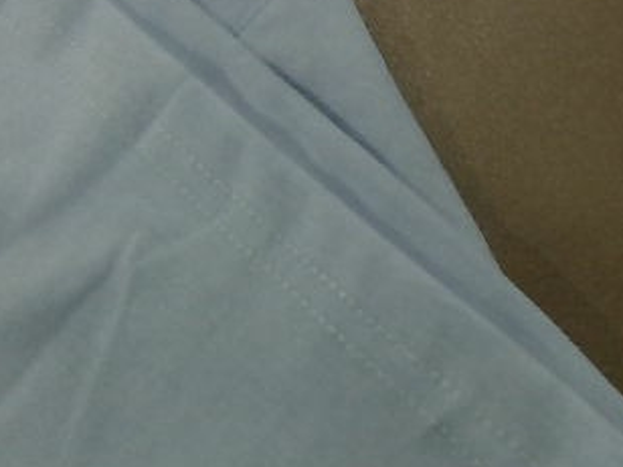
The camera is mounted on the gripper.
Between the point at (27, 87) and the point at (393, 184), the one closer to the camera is the point at (393, 184).
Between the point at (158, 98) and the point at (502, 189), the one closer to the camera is the point at (502, 189).
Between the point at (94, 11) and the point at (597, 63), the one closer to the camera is the point at (597, 63).
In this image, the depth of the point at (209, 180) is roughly 20.0 cm.
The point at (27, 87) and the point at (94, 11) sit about 2.4 cm from each other.
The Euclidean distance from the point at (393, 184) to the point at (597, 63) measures 4.7 cm.
